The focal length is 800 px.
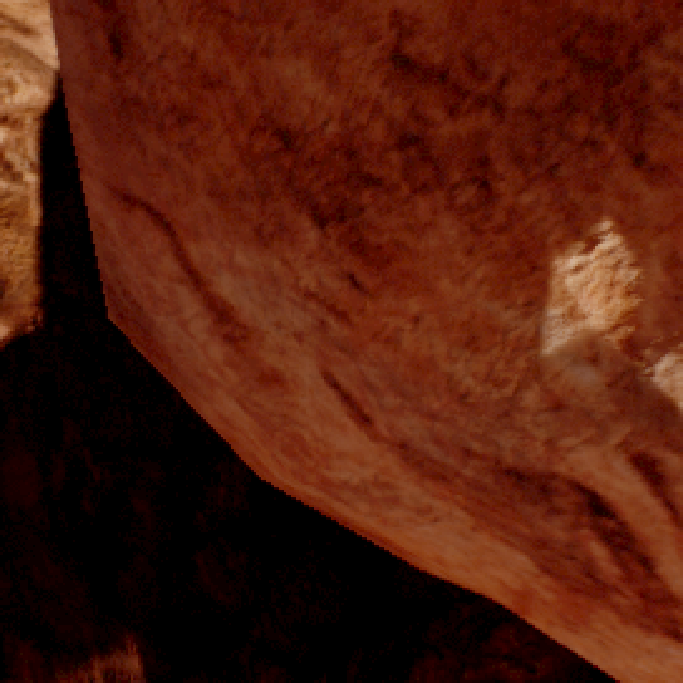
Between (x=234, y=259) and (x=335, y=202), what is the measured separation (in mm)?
713

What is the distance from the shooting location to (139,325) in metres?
4.91

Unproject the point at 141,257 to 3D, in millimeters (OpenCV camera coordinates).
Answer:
(-1125, -490, 4446)

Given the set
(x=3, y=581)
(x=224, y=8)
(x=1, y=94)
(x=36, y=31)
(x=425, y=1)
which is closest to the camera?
(x=425, y=1)

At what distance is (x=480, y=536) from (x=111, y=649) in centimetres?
436

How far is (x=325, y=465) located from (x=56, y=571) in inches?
142

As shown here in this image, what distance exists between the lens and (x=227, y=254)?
156 inches

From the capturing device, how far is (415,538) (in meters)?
4.37

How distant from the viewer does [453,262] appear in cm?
326

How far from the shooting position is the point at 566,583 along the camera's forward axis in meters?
3.97

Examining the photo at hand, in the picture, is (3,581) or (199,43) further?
(3,581)

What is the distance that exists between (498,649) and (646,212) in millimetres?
8056

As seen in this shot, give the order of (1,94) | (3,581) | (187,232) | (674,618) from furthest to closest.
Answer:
(1,94)
(3,581)
(187,232)
(674,618)

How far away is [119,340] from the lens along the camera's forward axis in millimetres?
7041

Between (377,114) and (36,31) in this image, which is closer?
(377,114)

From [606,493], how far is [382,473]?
41.8 inches

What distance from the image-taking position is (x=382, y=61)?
10.3ft

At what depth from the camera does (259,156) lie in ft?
11.9

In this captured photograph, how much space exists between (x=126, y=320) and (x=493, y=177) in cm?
278

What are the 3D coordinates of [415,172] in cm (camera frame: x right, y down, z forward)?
(30, -70, 321)

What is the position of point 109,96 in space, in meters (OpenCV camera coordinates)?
(-1.25, -1.33, 4.17)

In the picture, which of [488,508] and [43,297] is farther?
[43,297]

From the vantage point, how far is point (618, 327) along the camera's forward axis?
9.95 ft
